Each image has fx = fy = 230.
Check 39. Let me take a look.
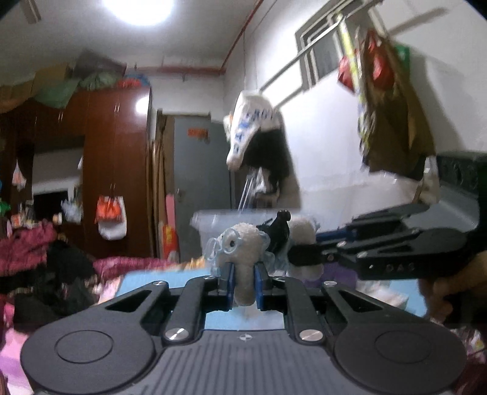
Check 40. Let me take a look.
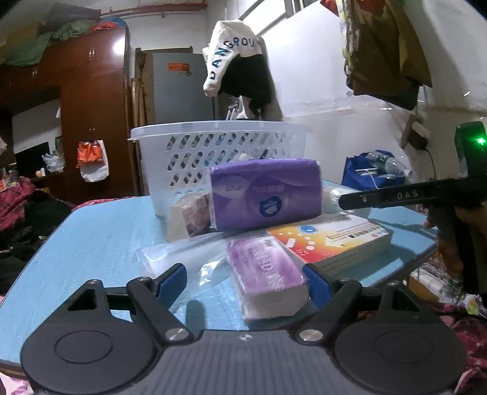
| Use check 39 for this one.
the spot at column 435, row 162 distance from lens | 60.5 cm. |
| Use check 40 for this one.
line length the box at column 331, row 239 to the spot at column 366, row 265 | 4.4 cm. |
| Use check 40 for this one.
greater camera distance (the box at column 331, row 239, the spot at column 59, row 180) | The spot at column 59, row 180. |
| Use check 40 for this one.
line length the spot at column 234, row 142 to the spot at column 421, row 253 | 27.6 cm. |
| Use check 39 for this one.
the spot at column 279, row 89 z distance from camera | 160.2 cm. |
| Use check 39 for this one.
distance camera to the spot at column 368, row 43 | 64.8 cm. |
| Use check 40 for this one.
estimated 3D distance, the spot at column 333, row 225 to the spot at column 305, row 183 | 5.3 cm. |
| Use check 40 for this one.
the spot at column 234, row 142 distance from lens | 29.9 cm. |
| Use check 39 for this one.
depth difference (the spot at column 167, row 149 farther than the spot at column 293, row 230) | 249.6 cm. |
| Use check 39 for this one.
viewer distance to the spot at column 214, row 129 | 279.2 cm. |
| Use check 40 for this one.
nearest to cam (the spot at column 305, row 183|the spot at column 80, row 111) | The spot at column 305, row 183. |
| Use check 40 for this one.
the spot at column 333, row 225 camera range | 21.8 cm. |
